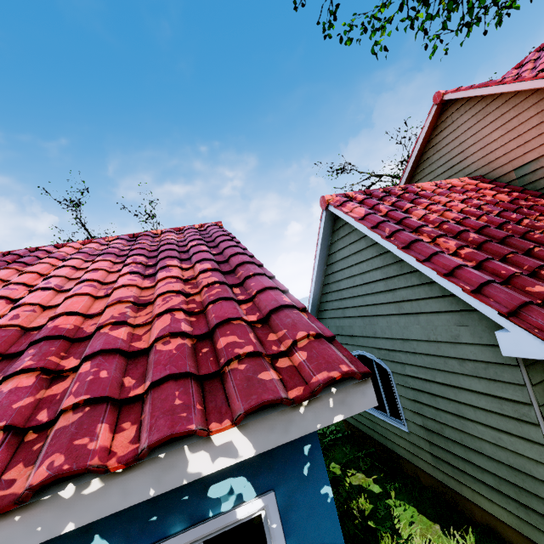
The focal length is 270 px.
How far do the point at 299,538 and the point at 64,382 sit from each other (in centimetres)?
230

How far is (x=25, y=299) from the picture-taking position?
3.41m

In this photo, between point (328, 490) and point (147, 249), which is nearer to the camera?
point (328, 490)

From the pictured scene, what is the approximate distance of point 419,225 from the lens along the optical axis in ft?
16.7

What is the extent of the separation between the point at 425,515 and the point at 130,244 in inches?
315

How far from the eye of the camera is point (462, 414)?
14.6 ft

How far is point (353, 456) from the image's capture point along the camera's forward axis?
23.9 ft

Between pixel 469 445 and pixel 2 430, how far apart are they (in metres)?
5.92

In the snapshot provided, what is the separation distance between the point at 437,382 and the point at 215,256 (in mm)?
4535

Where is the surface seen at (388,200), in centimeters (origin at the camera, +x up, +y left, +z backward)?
(169, -272, -638)

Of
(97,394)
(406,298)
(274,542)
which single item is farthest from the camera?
(406,298)

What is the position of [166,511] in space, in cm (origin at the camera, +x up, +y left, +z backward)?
(-181, 80, -206)

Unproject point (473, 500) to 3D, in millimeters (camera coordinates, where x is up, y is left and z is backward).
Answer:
(-3854, -3395, -4594)

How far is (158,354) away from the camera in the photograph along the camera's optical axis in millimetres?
2252

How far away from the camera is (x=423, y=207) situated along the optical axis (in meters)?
6.07

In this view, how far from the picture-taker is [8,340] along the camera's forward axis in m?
2.66

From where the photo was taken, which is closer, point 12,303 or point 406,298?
point 12,303

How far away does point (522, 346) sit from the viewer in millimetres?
3178

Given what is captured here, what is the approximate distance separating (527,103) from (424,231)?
5327 mm

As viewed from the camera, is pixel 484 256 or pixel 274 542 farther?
pixel 484 256

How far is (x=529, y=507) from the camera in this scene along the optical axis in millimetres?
3750

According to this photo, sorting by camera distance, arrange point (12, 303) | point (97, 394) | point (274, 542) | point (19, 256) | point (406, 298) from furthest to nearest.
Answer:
point (19, 256), point (406, 298), point (12, 303), point (274, 542), point (97, 394)

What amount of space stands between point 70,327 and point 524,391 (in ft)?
17.9
